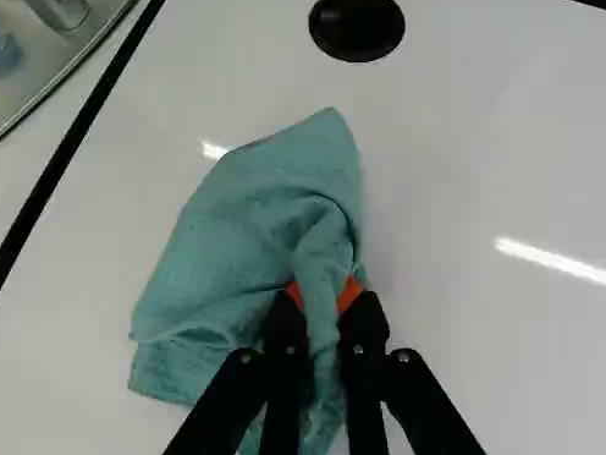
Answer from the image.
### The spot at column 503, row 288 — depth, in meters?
0.199

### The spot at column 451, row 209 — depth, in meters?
0.219

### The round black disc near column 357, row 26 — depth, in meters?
0.271

